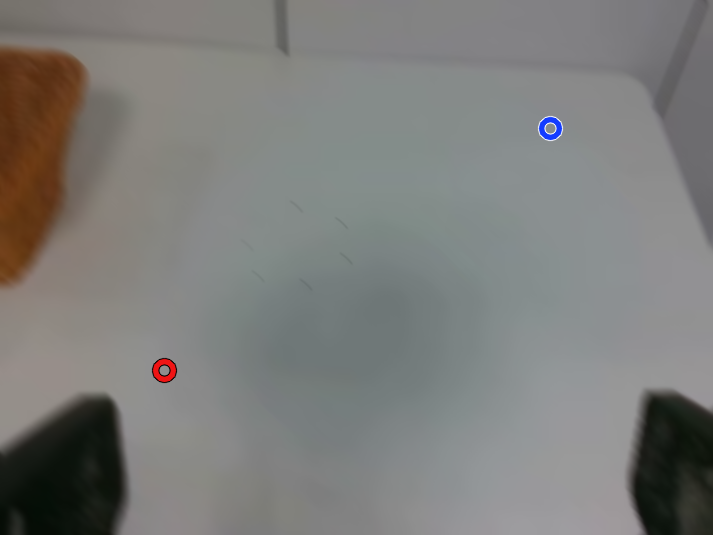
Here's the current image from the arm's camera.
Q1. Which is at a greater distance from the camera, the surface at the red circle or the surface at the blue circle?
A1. The surface at the blue circle.

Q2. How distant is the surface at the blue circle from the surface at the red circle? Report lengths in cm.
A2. 39.7 cm.

